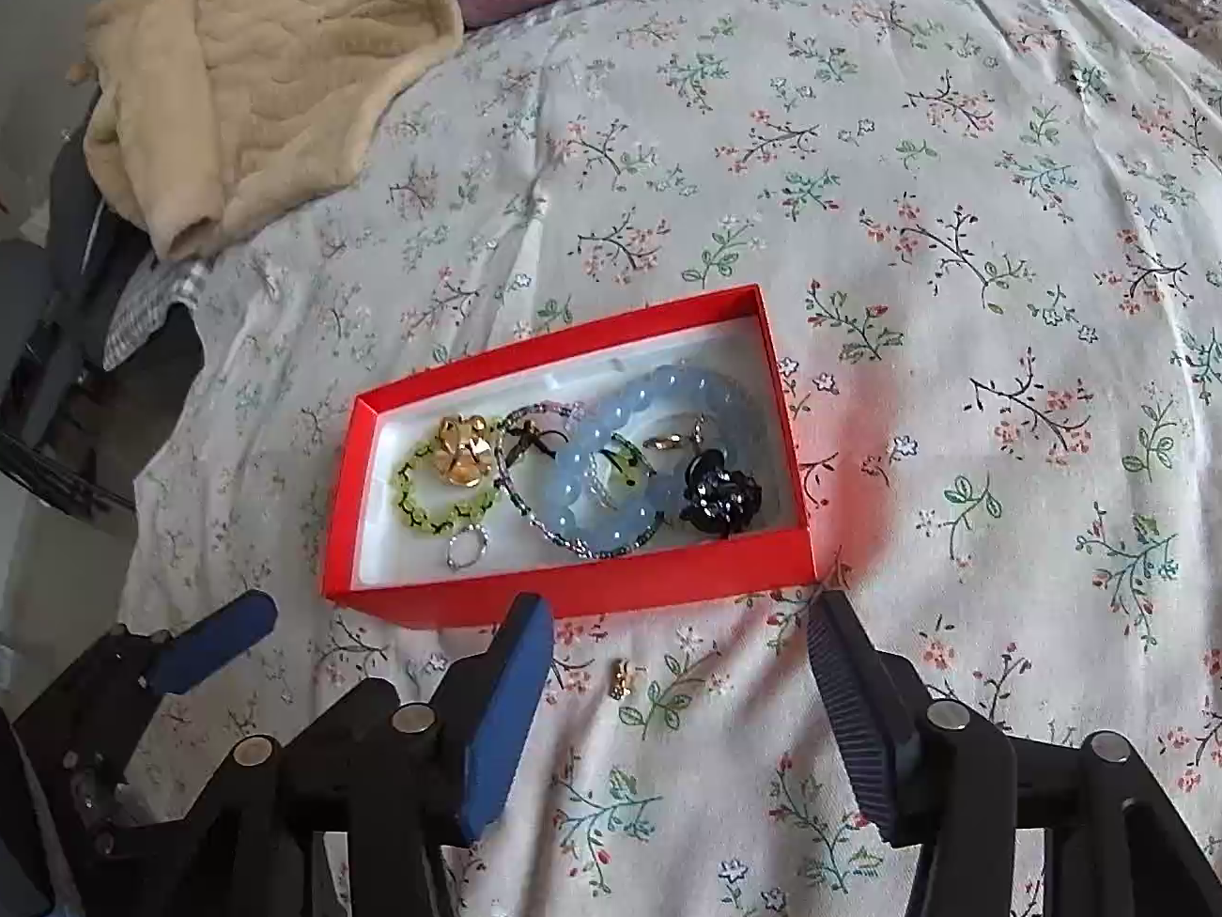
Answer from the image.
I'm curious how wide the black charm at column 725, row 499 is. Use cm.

2.4 cm

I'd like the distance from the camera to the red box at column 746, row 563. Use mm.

176 mm

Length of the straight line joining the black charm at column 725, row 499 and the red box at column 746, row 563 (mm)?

22 mm

